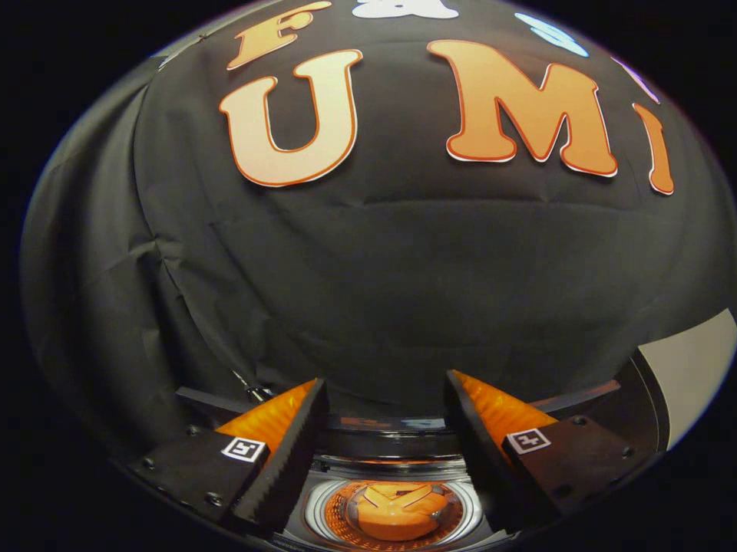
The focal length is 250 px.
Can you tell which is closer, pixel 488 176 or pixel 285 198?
pixel 488 176

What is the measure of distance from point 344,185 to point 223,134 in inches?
13.31

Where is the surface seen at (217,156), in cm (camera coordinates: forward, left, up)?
(41.6, 34.9, 31.3)

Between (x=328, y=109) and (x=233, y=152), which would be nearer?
(x=328, y=109)

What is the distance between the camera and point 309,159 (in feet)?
1.275

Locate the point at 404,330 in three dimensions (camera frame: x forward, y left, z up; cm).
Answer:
(55.4, -8.3, -14.3)

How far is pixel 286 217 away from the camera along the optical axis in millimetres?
468

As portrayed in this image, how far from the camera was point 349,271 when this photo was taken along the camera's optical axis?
50.3 centimetres

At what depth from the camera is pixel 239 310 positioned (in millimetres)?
638

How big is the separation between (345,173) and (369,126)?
10.7 centimetres

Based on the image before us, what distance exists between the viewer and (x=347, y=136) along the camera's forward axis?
13.88 inches

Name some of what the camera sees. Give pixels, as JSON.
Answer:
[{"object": "pale panel", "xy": [695, 367]}, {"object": "flat dark mounting plate", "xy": [196, 474]}, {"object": "washing machine", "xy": [391, 468]}]

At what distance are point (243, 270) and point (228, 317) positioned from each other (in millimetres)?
182

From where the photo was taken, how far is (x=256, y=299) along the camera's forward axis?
2.053 ft

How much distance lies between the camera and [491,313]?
483 millimetres

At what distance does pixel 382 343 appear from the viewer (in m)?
0.592

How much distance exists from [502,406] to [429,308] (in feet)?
1.388
